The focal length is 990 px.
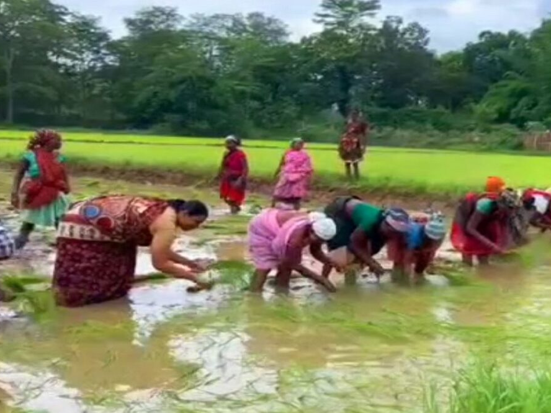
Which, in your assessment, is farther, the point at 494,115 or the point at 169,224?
the point at 494,115

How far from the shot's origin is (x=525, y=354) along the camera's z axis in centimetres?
618

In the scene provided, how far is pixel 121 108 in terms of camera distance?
5478 centimetres

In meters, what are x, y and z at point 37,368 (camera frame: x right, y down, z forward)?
(-1.41, 0.96, 5.88)

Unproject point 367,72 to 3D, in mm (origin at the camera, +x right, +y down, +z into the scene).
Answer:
(5434, -7976, 59024)

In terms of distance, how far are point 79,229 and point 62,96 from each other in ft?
163

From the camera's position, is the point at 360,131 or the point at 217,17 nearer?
the point at 360,131

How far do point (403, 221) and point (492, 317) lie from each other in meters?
1.45

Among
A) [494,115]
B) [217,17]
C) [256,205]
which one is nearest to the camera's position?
[256,205]

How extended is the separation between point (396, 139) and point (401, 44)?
48.4 feet

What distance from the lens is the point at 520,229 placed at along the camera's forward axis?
11231 mm

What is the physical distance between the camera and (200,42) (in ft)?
203

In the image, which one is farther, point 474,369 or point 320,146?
point 320,146

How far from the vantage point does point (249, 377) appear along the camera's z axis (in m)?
5.76

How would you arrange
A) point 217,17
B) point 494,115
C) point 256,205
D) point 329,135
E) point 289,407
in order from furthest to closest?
point 217,17 → point 494,115 → point 329,135 → point 256,205 → point 289,407

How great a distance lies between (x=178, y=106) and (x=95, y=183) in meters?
29.6

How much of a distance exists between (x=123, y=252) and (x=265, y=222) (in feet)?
4.02

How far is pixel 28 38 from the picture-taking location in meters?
55.7

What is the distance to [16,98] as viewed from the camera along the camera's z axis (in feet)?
180

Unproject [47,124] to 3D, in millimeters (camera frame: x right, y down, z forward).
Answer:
(-12470, -4462, 54290)

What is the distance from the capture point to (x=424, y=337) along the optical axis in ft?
22.3

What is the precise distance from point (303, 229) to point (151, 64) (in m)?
49.9

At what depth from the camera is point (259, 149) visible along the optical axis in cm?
3104
